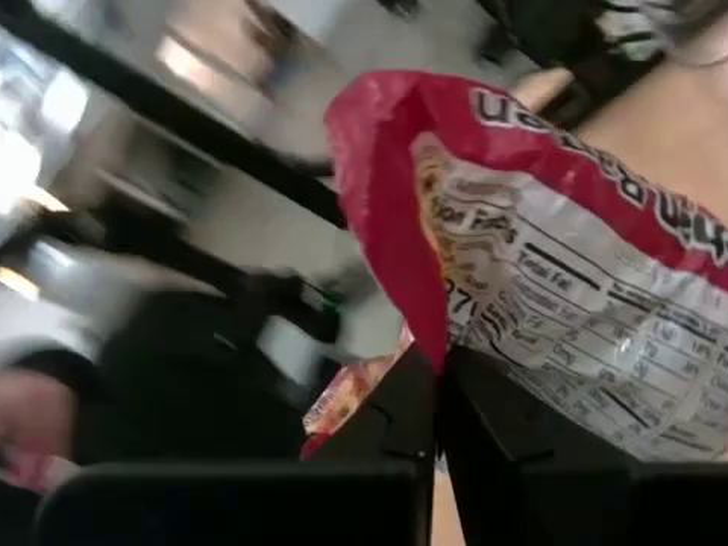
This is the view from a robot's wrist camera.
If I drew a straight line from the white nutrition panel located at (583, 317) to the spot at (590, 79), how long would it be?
approximately 54.8 centimetres
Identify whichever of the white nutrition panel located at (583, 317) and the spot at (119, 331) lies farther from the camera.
the spot at (119, 331)
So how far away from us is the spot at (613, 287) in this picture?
approximately 9.9 centimetres
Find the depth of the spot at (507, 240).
approximately 9.5 centimetres
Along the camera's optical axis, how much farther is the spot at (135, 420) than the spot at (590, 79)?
approximately 68.9 centimetres
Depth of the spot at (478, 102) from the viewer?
approximately 9.2 centimetres
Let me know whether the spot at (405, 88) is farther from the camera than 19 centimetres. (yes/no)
no
